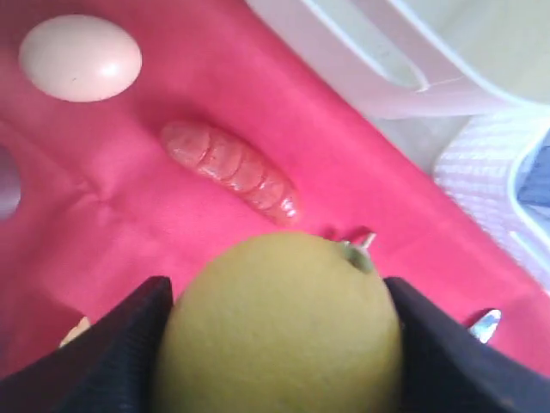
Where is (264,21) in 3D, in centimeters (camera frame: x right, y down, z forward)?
(-0.5, -9.4, 23.8)

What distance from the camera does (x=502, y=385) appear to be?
0.069 meters

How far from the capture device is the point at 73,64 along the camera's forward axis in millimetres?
206

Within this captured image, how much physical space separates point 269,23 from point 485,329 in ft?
0.796

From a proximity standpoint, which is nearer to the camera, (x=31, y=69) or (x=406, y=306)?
(x=406, y=306)

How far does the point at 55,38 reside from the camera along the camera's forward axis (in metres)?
0.205

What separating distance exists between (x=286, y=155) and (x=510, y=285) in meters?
0.173

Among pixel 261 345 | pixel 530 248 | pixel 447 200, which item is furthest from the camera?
pixel 447 200

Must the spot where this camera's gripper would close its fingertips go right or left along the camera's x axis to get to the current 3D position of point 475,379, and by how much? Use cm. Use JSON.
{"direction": "right", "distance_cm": 3.1}

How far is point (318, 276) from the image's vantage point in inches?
3.54

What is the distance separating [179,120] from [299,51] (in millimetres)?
78

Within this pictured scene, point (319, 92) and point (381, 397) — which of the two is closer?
point (381, 397)

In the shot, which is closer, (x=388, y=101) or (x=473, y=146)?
(x=388, y=101)

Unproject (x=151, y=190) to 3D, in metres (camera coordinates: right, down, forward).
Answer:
(-0.072, 0.001, 0.250)

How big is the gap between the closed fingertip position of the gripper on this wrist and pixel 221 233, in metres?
0.143

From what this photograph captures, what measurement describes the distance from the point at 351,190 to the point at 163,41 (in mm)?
140

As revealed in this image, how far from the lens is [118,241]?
0.825 feet

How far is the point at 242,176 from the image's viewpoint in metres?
0.233

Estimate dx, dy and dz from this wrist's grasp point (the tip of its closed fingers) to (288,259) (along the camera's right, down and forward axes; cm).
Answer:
(0.2, -1.8, -2.7)

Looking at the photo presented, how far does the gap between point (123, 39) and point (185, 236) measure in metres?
0.114

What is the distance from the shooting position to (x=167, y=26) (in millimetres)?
236

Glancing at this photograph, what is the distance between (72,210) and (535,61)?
30.0 centimetres

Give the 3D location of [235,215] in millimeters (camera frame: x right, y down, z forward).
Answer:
(-24, 16, 259)

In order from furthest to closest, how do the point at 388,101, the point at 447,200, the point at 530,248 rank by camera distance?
the point at 447,200 → the point at 530,248 → the point at 388,101

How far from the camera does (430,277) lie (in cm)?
27.9

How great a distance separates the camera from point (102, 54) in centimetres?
20.9

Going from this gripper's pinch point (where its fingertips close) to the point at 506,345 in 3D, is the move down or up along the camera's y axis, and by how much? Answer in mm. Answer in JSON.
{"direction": "down", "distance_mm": 73}
